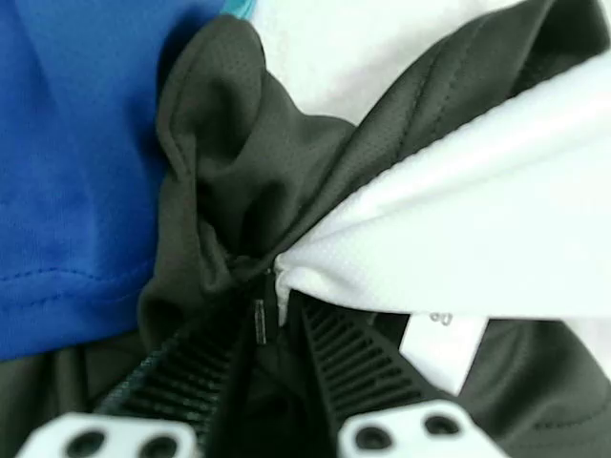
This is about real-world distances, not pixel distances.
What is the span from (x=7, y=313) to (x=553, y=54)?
161 mm

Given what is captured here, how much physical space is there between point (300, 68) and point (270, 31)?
0.02 m

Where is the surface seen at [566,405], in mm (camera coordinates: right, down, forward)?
(64, 43, 106)

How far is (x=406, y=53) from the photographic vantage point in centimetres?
12.6

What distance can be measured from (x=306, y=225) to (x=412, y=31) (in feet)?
0.21

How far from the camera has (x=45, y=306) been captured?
12.1 cm

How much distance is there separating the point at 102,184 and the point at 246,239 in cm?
3.9

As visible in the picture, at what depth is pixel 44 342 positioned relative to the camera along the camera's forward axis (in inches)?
4.77

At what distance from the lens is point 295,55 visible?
0.452 feet

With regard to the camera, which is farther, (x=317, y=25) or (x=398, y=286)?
(x=317, y=25)

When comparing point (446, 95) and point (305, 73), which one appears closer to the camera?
point (446, 95)

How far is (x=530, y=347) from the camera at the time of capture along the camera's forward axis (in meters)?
0.11

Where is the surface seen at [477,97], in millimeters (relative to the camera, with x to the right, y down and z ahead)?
(44, -33, 109)

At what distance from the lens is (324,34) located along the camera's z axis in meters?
0.13

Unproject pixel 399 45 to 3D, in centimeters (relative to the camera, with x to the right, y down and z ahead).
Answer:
(2.7, -5.4, 12.6)

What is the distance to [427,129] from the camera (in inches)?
4.35

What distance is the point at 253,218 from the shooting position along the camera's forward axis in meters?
0.11

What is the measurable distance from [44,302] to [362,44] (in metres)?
0.12

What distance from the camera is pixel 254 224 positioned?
113 millimetres

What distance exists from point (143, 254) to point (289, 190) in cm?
4.1
